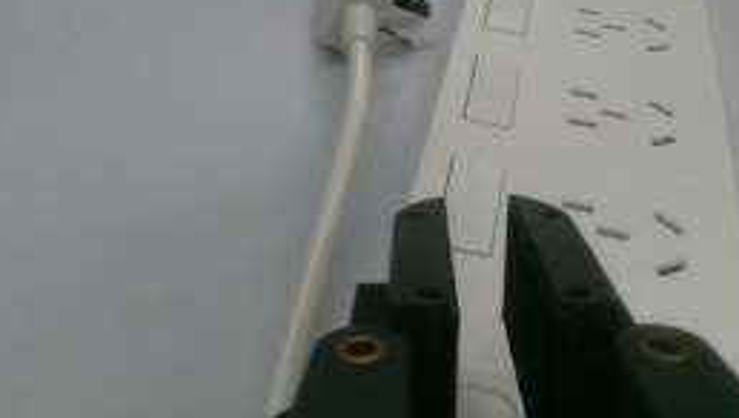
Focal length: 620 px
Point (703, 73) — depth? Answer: around 19 centimetres
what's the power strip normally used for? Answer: powering several devices at once
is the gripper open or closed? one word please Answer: open
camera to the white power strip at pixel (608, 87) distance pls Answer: around 18 centimetres
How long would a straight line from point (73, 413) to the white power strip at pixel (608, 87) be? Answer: around 16 centimetres
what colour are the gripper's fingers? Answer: black
